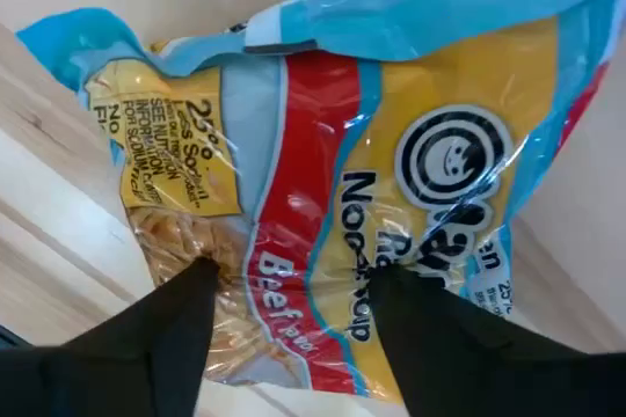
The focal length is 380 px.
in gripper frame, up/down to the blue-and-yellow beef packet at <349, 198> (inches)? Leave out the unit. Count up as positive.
1.1
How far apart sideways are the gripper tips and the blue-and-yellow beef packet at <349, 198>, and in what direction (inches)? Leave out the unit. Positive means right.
0.4
